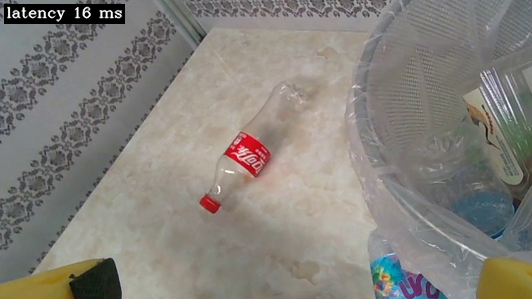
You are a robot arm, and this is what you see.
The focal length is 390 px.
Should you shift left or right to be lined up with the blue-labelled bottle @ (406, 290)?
right

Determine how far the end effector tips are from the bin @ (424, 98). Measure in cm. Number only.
27.1

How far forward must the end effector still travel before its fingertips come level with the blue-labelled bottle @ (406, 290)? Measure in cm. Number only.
19.8

